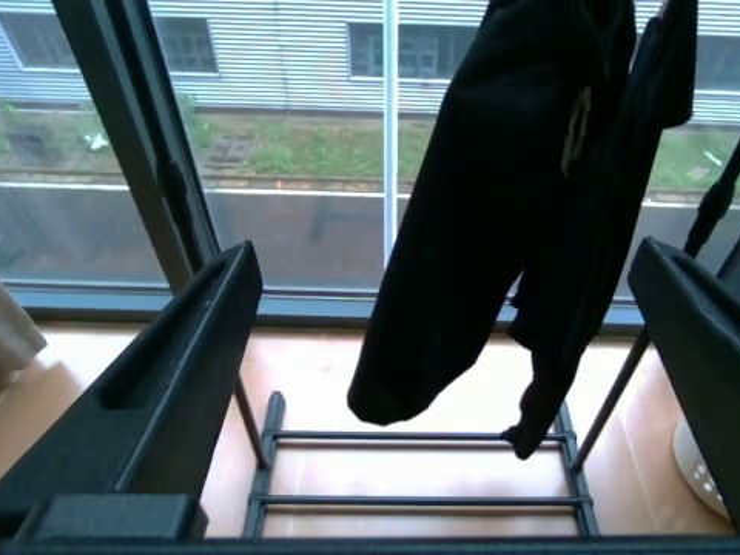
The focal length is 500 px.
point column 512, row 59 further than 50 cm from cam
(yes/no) no
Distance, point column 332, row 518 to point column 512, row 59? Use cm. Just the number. 108
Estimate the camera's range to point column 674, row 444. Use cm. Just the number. 122
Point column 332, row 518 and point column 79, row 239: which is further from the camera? point column 79, row 239
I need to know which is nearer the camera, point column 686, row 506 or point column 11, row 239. point column 686, row 506
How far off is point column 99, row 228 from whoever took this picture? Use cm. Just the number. 155
